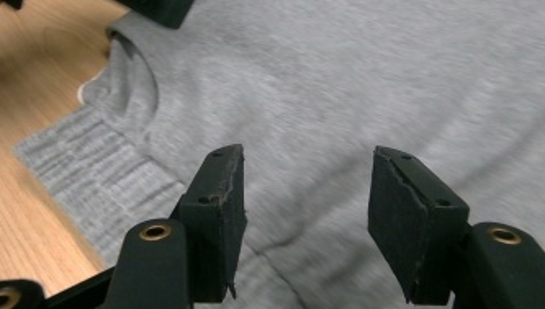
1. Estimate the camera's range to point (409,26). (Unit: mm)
around 219 millimetres
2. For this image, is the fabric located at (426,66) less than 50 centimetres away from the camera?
yep
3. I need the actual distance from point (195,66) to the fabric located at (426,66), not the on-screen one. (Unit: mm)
around 131 millimetres
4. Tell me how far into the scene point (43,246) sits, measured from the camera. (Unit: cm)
around 15.1 centimetres
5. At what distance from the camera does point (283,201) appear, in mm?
around 154 millimetres
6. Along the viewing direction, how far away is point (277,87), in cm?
around 19.4 centimetres
